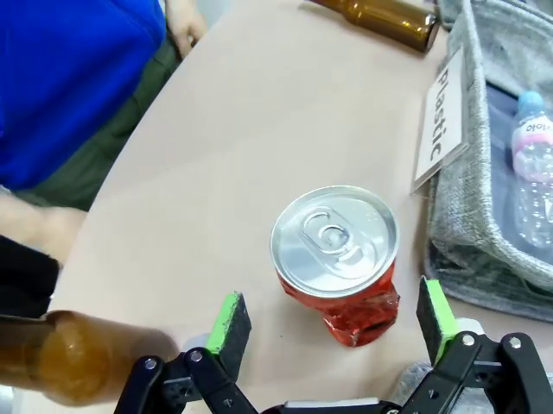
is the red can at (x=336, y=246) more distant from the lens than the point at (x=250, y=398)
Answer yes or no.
no
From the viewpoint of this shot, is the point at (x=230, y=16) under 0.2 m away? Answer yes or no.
no
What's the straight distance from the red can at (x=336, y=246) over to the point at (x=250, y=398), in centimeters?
roughly 15.5 cm
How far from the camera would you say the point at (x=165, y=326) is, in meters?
roughly 0.231 m
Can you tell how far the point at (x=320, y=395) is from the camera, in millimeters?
roughly 196 mm
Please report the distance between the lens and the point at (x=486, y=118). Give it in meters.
roughly 0.148 m
